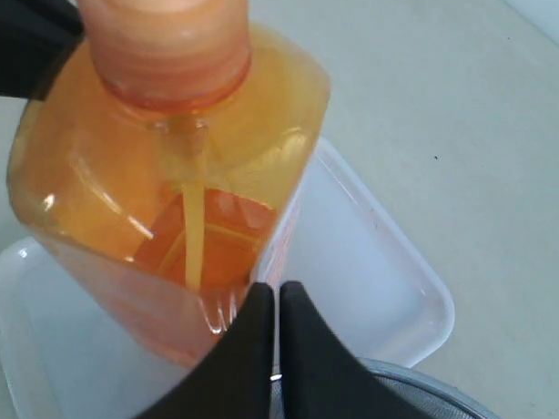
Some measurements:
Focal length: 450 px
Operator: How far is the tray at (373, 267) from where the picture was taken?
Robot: 32.6 cm
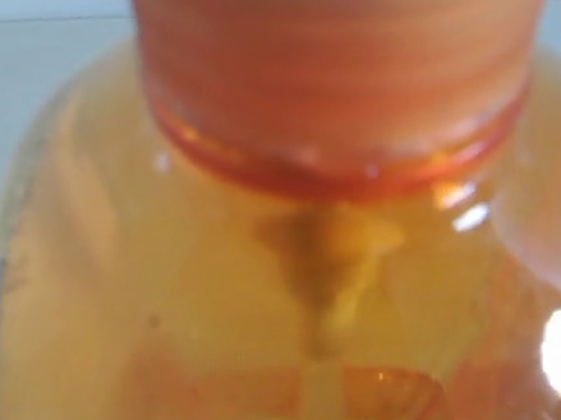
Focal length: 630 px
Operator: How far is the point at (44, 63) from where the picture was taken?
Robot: 65.7 cm
